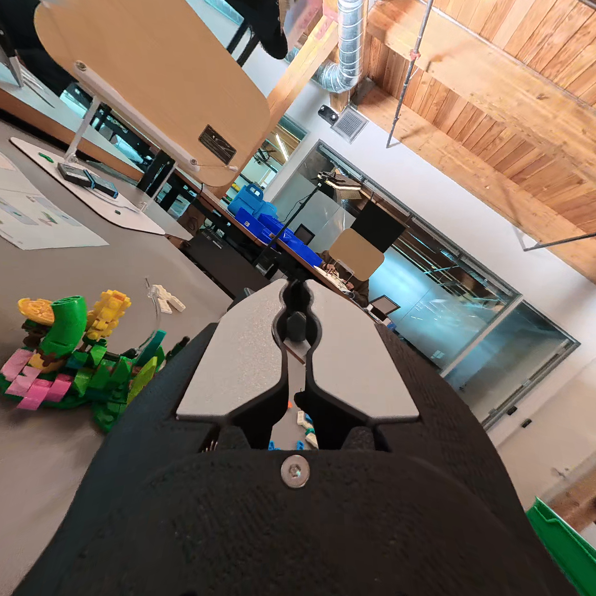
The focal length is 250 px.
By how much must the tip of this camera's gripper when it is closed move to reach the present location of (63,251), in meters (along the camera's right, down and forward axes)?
(-0.257, -0.043, 0.130)

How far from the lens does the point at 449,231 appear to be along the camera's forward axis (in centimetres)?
360.7

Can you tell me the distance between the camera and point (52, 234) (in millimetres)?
285

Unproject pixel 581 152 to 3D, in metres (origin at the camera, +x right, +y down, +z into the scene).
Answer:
(2.501, -1.284, 2.208)

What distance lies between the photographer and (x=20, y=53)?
1.035 metres

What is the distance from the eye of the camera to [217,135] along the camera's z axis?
517mm

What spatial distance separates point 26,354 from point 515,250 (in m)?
4.621

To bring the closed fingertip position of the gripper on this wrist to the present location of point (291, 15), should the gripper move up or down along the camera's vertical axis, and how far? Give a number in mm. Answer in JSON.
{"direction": "up", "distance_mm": 2914}

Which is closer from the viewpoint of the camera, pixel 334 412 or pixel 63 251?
pixel 334 412

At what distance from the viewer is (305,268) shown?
1.811m

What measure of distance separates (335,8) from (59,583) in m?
3.739

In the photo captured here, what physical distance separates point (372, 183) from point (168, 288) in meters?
4.132

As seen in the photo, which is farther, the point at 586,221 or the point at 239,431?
the point at 586,221

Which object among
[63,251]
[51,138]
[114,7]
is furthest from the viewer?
[51,138]

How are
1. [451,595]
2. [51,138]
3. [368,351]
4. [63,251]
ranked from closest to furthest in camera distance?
[451,595]
[368,351]
[63,251]
[51,138]

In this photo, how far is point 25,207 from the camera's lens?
0.292 m

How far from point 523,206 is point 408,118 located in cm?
197.6

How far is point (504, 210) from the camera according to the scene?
340.0 cm

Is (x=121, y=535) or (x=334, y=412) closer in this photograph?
(x=121, y=535)

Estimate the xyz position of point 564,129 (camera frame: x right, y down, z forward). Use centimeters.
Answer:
(237.2, -149.4, 222.3)

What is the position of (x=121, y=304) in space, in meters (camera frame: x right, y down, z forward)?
(-0.123, 0.005, 0.175)

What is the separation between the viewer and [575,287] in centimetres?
334.0

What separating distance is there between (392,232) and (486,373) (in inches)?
163.82

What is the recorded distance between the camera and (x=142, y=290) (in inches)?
12.58

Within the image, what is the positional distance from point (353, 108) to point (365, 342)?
472.2 cm

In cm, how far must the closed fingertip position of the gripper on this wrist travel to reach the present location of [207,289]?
37.7

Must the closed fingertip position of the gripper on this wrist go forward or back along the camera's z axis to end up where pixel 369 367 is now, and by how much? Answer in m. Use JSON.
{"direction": "back", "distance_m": 0.067}
